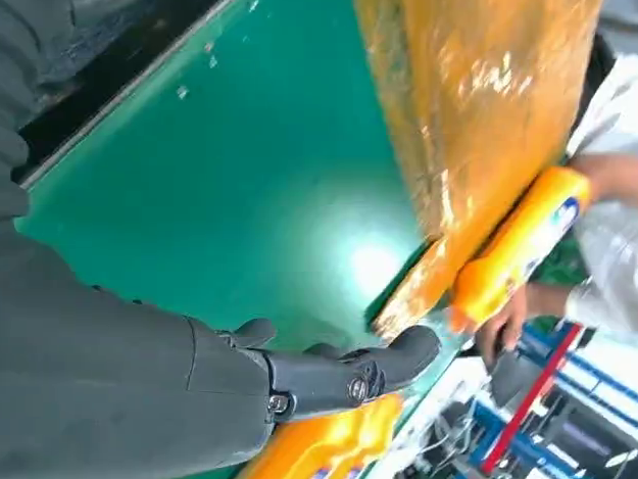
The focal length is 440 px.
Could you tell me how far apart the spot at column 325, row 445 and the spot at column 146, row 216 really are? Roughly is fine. About 28 centimeters
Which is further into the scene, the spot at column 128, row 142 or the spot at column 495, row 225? The spot at column 495, row 225
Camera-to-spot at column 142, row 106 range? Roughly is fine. About 21 centimeters
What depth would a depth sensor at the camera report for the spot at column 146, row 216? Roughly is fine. About 24 centimeters
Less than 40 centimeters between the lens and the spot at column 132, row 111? Yes
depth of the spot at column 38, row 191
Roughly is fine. About 20 centimeters
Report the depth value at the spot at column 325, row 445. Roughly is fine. About 40 centimeters
